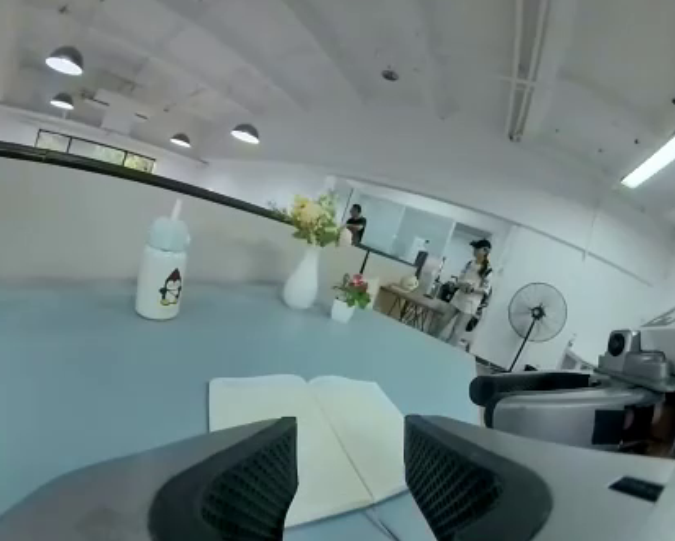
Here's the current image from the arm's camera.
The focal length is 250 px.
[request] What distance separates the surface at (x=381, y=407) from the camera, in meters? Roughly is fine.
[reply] Somewhere near 0.4 m.
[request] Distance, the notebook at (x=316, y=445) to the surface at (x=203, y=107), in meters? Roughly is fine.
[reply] I'd say 6.2 m.
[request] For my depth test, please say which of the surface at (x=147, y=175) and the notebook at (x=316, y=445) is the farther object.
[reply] I think the surface at (x=147, y=175).
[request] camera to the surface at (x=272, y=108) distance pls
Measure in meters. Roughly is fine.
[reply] I'd estimate 4.8 m.
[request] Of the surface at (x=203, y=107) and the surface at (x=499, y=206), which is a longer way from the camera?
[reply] That's the surface at (x=203, y=107).
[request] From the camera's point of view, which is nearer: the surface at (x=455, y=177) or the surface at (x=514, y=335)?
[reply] The surface at (x=514, y=335).
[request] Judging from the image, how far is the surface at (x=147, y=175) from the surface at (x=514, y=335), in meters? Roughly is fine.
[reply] ~4.0 m
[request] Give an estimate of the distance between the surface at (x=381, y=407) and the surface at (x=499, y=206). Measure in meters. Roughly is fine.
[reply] That's roughly 3.8 m.
